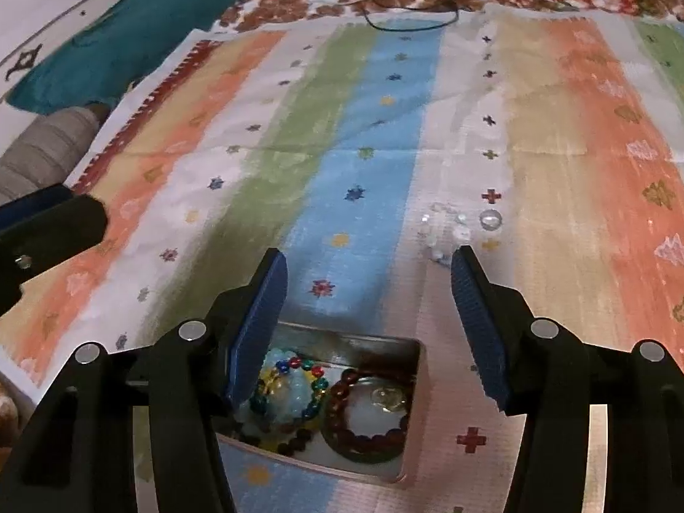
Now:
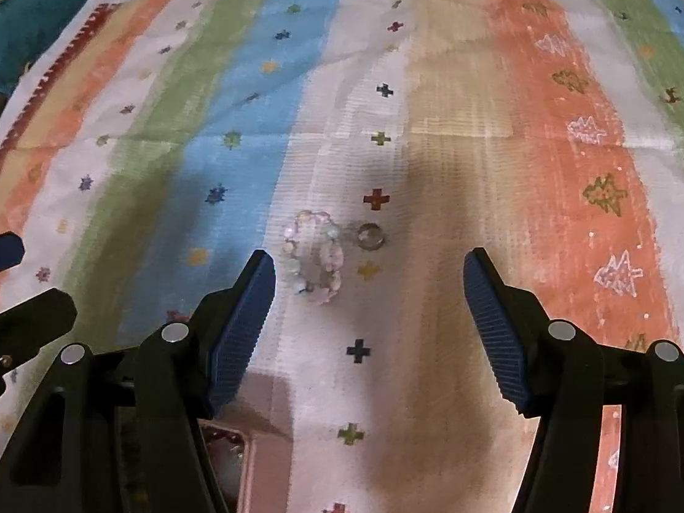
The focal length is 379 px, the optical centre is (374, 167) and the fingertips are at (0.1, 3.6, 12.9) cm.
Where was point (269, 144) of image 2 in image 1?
[399, 157]
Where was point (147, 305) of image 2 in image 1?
[292, 277]
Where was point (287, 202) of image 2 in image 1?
[421, 198]
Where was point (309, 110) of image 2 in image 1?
[429, 134]
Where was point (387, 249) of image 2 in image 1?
[504, 229]
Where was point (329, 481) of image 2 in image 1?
[465, 414]
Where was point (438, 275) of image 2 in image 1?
[542, 248]
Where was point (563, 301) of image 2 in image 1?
[634, 268]
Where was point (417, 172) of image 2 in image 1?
[520, 178]
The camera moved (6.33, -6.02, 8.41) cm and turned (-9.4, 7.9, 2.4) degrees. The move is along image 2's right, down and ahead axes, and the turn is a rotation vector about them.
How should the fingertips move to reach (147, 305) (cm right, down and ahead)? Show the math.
Same point in image 1: (292, 277)
Lens distortion: too large to triangulate
Depth by eye ~ 25.0 cm
Right of the camera ~ -18.3 cm
Down from the camera ~ 11.2 cm
From the fingertips = (right, down, depth) - fingertips = (-18.3, 11.2, 25.0) - (0.1, 3.6, 12.9) = (-18.4, 7.6, 12.1) cm
Between the fingers? no
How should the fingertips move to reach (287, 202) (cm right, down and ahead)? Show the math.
Same point in image 1: (421, 198)
Lens distortion: small
With the camera's turn undone = (421, 198) rotated by (9.4, -7.9, -2.4) degrees = (368, 135)
Disparity in x = 368 - 287 = 81 px
Pixels from centre = 368 - 374 = -6 px
Depth = (focal length * move right - pixels from centre * move ahead) / disparity = (379 * 6.33 - (-6) * 8.41) / 81 = (2399.07 - (-50.46)) / 81 = 2449.53 / 81 = 30.2 cm
Right of the camera ~ -7.1 cm
Down from the camera ~ 2.9 cm
From the fingertips = (right, down, depth) - fingertips = (-7.1, 2.9, 30.2) - (0.1, 3.6, 12.9) = (-7.2, -0.7, 17.3) cm
Between the fingers? no
